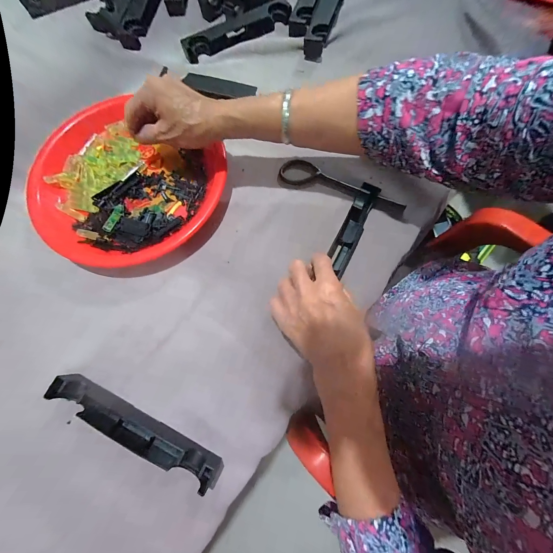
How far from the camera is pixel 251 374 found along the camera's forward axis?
0.958 ft

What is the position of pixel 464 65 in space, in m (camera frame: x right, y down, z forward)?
(0.163, -0.182, 0.220)

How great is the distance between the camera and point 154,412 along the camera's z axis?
0.942 feet

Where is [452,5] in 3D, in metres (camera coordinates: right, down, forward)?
(0.317, -0.486, 0.456)

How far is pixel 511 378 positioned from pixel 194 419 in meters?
0.297

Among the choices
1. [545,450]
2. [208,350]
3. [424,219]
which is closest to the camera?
[545,450]

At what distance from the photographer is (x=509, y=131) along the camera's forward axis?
0.644 feet

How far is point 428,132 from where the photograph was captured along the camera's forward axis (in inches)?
9.54

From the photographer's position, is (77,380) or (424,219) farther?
(424,219)

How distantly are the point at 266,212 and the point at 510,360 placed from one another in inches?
11.57

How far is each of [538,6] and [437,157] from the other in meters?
0.516

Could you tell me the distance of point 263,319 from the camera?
298mm

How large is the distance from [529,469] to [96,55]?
716 millimetres

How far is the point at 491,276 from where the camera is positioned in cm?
35.2

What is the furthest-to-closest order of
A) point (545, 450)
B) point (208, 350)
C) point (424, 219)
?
point (424, 219) > point (208, 350) > point (545, 450)

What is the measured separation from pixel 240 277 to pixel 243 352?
0.301 ft

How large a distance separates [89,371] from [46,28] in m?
0.603

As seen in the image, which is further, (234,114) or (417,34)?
(417,34)

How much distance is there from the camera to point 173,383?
29.2 centimetres

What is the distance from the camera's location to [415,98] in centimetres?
23.1

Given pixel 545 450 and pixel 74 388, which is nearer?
pixel 545 450

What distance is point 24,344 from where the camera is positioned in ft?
1.069

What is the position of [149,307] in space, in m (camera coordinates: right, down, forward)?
(-0.159, 0.039, 0.317)
